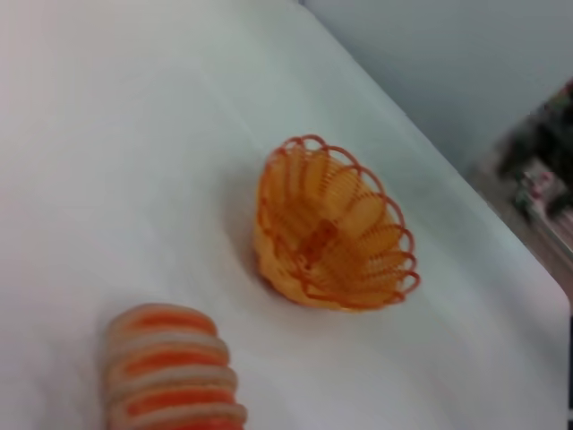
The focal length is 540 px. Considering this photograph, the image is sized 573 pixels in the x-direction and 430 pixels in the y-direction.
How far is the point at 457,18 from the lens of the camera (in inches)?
29.84

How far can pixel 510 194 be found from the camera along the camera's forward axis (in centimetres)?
306.6

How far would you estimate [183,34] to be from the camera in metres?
0.50

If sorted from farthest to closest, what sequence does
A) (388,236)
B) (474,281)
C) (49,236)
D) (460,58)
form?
(460,58), (474,281), (388,236), (49,236)

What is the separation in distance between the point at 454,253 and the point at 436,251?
0.04 meters

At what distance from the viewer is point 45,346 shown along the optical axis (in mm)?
236

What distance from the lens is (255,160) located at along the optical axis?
1.463 ft

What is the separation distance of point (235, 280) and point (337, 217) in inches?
4.97

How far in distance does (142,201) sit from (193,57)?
20.7cm

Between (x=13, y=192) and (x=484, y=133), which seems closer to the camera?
(x=13, y=192)

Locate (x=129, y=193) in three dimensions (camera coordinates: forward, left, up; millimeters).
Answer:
(328, 90, 15)

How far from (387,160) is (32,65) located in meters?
0.41

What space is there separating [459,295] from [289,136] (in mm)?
228

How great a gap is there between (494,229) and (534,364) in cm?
22.9

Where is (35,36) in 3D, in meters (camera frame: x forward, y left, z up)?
(0.362, 0.161, 0.119)

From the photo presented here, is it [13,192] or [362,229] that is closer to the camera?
[13,192]

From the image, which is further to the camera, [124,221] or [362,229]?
[362,229]

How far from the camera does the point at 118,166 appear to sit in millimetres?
336

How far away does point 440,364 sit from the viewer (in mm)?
436

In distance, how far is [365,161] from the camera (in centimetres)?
59.7

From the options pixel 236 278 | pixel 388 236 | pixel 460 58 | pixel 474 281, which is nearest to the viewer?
pixel 236 278

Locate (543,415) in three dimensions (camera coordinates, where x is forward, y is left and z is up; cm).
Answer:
(49.7, -23.8, -17.9)

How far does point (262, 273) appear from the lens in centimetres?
34.2
